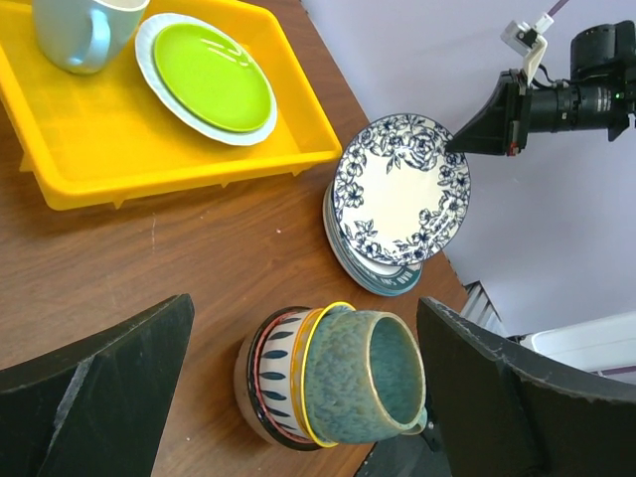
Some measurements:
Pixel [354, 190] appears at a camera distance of 0.555 m.
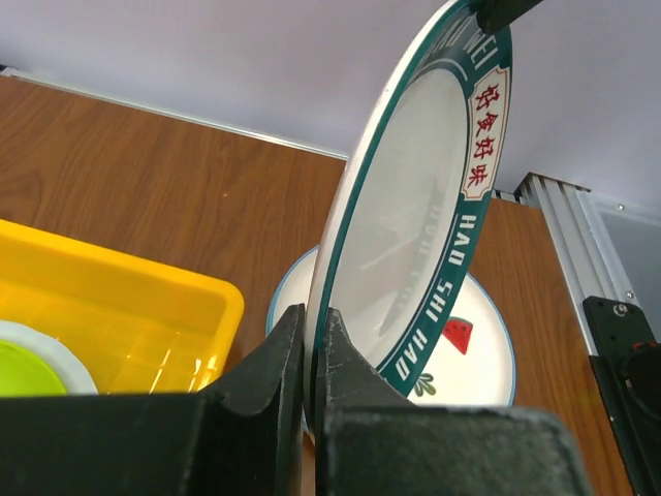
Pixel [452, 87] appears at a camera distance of 0.187 m.
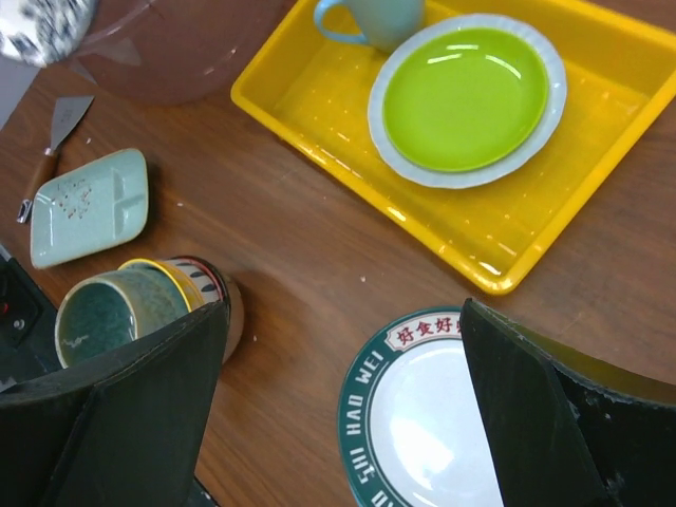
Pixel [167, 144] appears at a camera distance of 0.576 m.
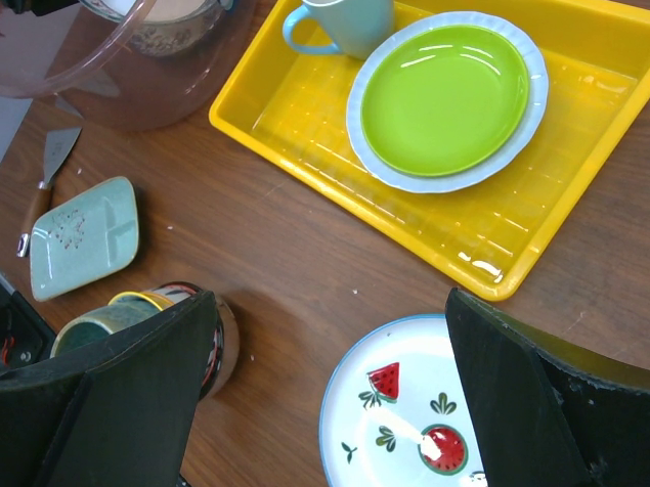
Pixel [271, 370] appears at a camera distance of 0.434 m.
